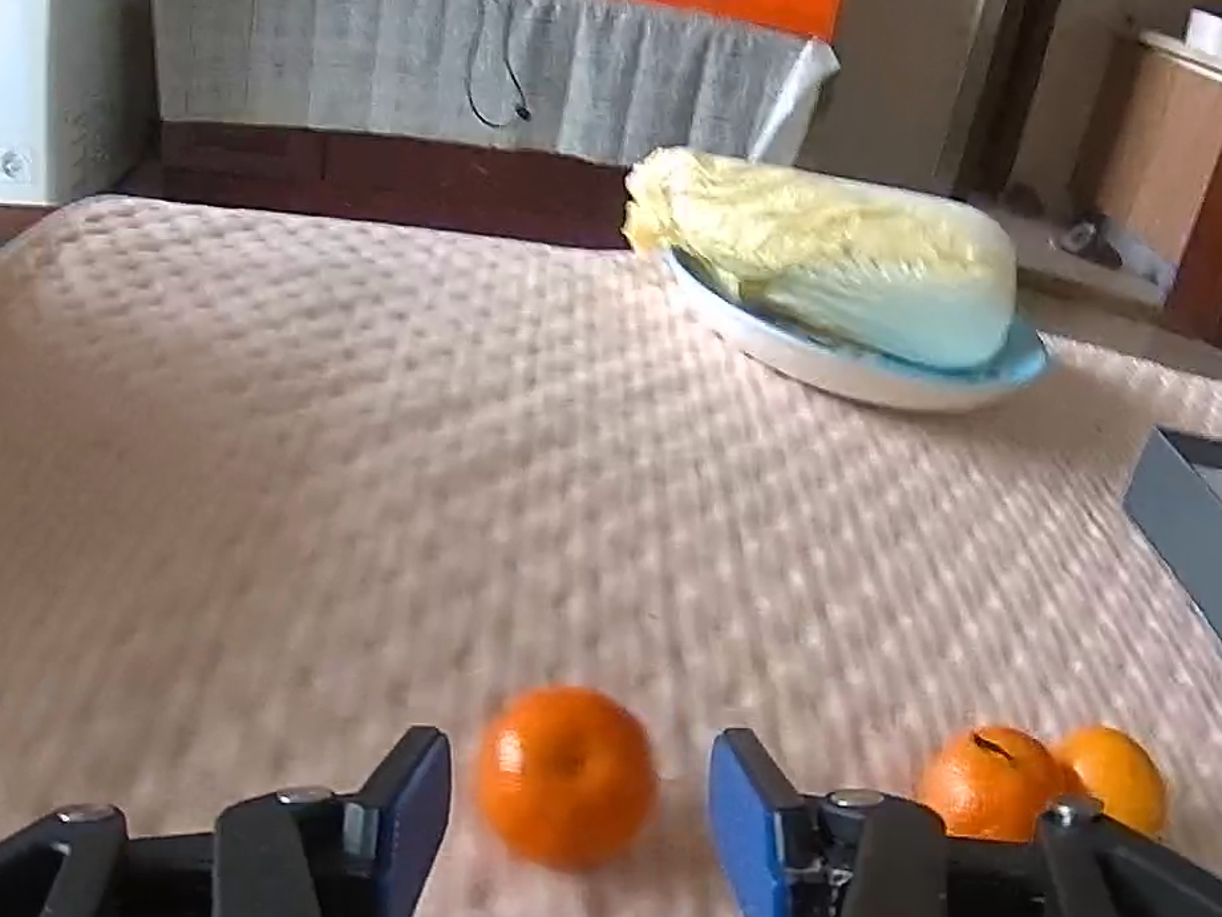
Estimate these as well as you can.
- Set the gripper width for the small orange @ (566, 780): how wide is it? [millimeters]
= 39
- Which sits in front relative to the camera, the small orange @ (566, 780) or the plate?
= small orange
